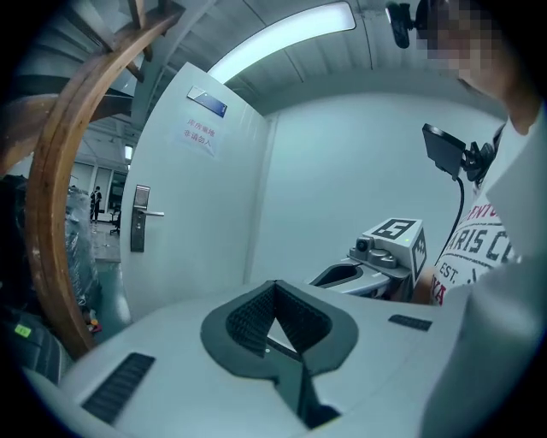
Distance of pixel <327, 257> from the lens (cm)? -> 68.9 cm
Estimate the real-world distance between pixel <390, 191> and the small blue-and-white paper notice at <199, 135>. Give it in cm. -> 118.9 cm
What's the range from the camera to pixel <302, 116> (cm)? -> 101.7 cm
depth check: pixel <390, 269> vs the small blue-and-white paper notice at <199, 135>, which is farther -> the small blue-and-white paper notice at <199, 135>
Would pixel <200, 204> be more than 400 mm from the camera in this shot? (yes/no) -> yes
